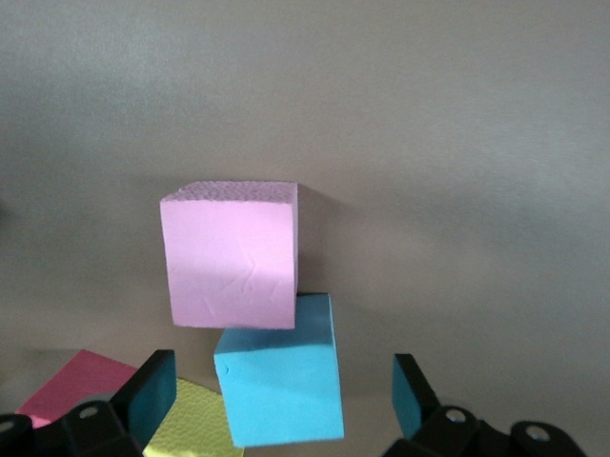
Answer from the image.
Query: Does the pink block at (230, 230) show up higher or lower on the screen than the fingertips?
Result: The pink block at (230, 230) is higher in the picture.
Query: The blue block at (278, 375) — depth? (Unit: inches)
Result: Around 7.3in.
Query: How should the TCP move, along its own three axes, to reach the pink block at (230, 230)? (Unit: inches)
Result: That's 1.0in left, 2.5in up and 0.3in forward.
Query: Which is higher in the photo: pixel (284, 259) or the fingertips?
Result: Pixel (284, 259) is higher in the photo.
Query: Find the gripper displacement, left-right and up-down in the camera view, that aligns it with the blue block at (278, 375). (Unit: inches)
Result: I'd say 0.2in left and 0.5in down.
